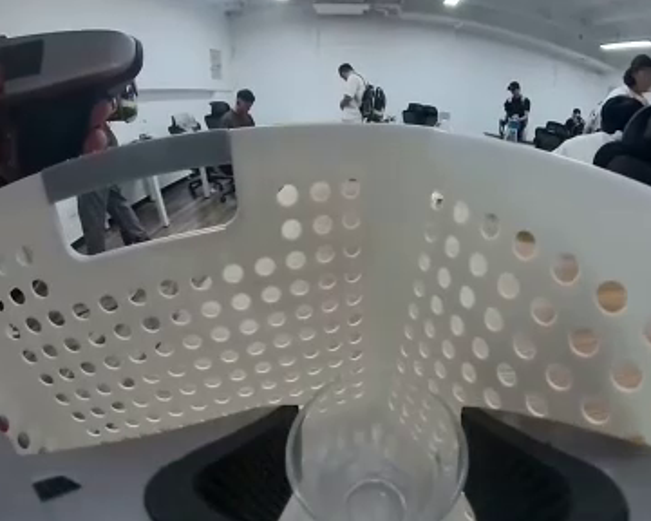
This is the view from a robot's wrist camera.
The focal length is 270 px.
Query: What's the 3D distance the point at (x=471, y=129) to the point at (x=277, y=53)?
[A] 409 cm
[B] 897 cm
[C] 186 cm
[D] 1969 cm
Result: A
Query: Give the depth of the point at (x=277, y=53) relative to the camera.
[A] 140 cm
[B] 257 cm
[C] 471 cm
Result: C
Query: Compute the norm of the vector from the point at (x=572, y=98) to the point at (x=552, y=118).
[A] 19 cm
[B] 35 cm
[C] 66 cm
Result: C
